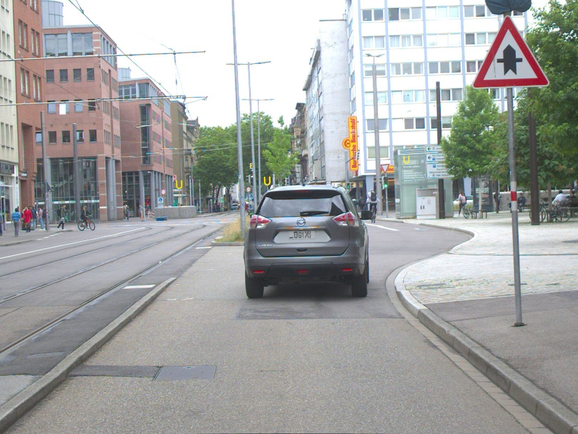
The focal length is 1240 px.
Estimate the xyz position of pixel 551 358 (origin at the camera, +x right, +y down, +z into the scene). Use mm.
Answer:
(2246, 1202, 10619)

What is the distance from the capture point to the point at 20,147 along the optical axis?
79341 mm

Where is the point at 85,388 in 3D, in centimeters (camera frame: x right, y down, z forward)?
(-165, 138, 1006)

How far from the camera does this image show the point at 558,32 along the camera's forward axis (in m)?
32.0

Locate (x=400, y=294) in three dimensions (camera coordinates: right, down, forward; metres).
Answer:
(1.74, 1.20, 19.42)

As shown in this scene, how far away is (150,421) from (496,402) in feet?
8.61

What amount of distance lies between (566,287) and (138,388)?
8.86m

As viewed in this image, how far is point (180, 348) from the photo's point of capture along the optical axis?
12.6m

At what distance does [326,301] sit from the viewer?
17877 millimetres

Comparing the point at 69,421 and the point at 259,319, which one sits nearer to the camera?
the point at 69,421

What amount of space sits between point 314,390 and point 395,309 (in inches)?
272

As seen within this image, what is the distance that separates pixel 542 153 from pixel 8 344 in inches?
1588

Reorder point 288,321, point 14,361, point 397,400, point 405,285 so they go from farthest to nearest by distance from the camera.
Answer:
point 405,285 → point 288,321 → point 14,361 → point 397,400

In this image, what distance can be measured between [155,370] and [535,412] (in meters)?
3.75

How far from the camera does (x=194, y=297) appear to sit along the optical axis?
62.2 ft

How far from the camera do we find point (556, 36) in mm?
32090

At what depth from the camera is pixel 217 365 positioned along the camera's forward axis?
11.4m

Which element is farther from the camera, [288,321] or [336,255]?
[336,255]

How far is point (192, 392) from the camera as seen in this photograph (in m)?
9.83

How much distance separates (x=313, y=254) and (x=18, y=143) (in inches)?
2547

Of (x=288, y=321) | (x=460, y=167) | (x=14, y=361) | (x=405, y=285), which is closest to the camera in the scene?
(x=14, y=361)

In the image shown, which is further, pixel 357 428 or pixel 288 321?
pixel 288 321

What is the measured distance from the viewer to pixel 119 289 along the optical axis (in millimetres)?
20710
